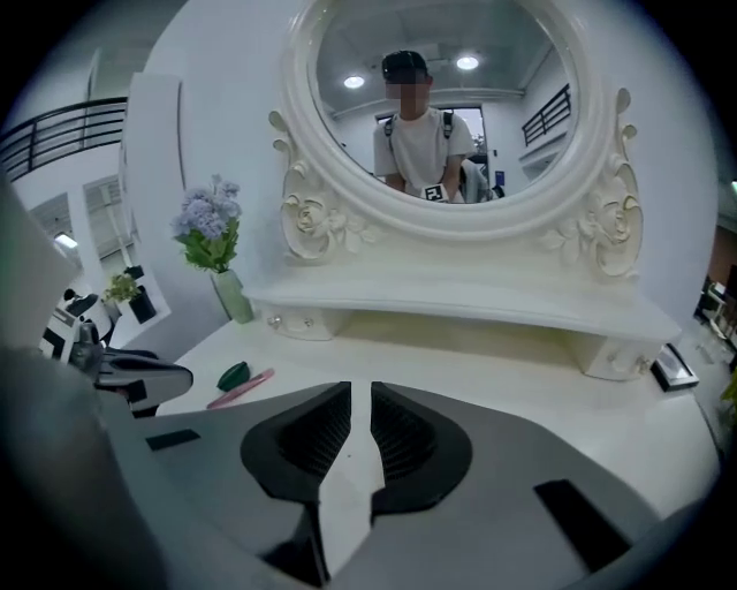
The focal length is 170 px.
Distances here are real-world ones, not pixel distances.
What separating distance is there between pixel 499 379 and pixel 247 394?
1.067ft

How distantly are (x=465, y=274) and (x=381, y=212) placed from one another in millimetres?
155

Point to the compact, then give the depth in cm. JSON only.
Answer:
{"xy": [235, 373], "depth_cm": 21.2}

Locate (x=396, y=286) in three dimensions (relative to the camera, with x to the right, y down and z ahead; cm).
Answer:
(4.1, -1.3, 22.2)

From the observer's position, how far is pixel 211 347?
29.0 centimetres

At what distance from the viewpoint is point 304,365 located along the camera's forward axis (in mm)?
237

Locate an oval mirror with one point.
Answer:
(449, 104)

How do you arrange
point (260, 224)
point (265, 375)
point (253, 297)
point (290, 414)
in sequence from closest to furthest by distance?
point (290, 414) → point (265, 375) → point (253, 297) → point (260, 224)

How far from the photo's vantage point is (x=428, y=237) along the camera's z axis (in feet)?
0.79

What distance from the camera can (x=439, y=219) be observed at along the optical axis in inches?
8.47

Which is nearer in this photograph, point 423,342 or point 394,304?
point 394,304

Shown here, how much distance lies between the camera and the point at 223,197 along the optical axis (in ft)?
0.78

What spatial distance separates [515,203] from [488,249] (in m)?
0.07

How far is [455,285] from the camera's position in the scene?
0.20 m

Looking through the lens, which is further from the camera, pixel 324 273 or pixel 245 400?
pixel 324 273

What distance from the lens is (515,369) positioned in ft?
0.57

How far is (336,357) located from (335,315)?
0.230ft

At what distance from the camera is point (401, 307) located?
7.29 inches

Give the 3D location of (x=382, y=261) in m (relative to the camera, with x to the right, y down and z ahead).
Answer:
(0.030, -0.061, 0.292)
